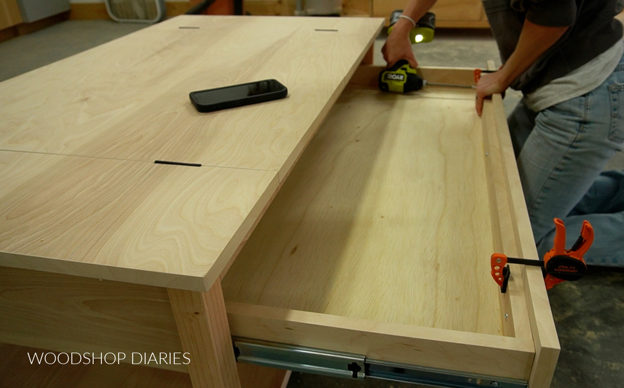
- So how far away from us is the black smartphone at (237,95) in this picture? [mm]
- I'd say 1010mm.
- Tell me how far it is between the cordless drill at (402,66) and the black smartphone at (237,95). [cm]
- It's about 58.3cm.
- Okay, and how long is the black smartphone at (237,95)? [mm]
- 140mm, roughly.
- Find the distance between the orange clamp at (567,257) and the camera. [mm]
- I'd estimate 807mm.
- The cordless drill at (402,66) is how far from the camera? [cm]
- Roughly 149.4cm from the viewpoint.
